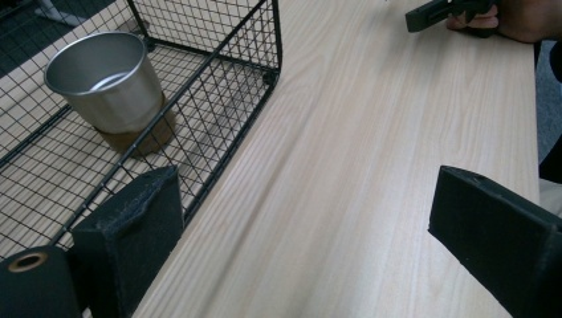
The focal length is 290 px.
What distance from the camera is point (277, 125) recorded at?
0.995 feet

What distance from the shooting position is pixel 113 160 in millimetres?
285

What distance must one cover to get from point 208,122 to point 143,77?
88 millimetres

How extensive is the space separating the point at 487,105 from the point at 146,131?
330 millimetres

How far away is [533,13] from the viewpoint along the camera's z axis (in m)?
0.327

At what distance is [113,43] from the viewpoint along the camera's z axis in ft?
0.828

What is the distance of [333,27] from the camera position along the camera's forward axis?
398 millimetres

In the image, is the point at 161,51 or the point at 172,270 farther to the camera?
the point at 161,51

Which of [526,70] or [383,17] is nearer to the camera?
[526,70]

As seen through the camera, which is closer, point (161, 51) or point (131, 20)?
point (161, 51)

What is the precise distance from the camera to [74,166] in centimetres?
28.4

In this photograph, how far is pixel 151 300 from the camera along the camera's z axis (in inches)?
8.39

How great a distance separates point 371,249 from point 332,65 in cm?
22.6

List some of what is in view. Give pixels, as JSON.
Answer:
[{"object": "cup", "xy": [106, 80]}]

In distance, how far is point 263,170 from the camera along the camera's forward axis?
273 millimetres

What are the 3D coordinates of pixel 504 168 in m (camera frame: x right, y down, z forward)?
(0.204, 0.009, 0.261)

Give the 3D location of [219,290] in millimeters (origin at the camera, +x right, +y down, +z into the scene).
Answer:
(-46, 99, 214)

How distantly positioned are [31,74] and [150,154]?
228mm
